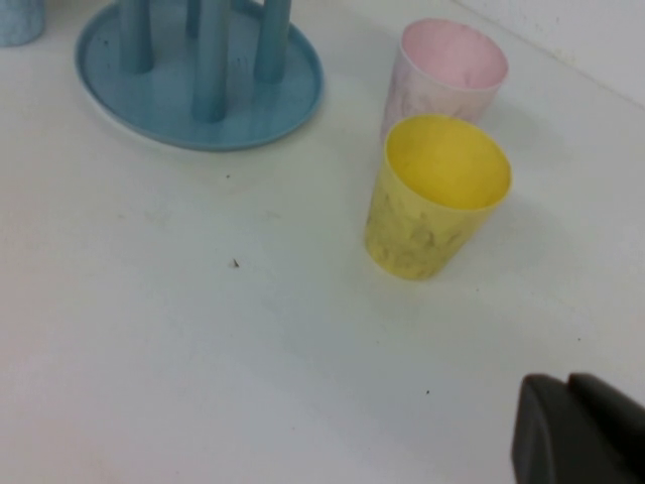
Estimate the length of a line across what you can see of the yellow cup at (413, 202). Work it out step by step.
Physical size ≈ 10.1 cm
Opposite edges: (370, 252), (478, 129)
Size in pixels = √((478 − 370)² + (252 − 129)²) = 164 px
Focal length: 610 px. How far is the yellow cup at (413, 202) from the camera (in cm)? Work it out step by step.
Depth = focal length × physical size ÷ size in pixels = 610 × 10.1 ÷ 164 = 37.6 cm
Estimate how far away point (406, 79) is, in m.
0.411
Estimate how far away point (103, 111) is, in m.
0.438
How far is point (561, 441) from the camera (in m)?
0.091
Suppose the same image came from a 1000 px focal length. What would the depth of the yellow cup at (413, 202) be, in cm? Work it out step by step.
Depth = focal length × physical size ÷ size in pixels = 1000 × 10.1 ÷ 164 = 61.6 cm
